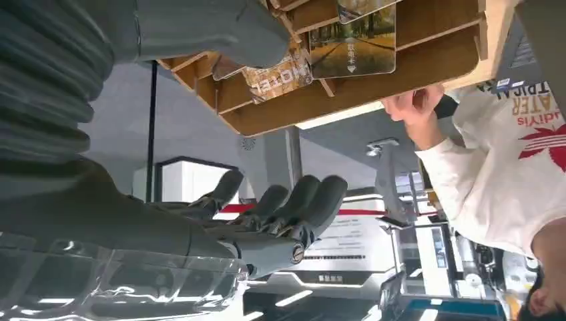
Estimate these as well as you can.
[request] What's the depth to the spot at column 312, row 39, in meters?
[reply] It's 0.201 m away.
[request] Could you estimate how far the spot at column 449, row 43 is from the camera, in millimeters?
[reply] Around 201 mm.
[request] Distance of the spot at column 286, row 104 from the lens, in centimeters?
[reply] 26.1 cm, roughly.
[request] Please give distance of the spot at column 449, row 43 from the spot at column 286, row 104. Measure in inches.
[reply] Roughly 5.2 in.
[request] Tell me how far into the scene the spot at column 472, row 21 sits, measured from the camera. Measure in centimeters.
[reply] The camera is 17.0 cm from the spot at column 472, row 21.
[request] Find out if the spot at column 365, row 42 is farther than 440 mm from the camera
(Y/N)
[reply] N
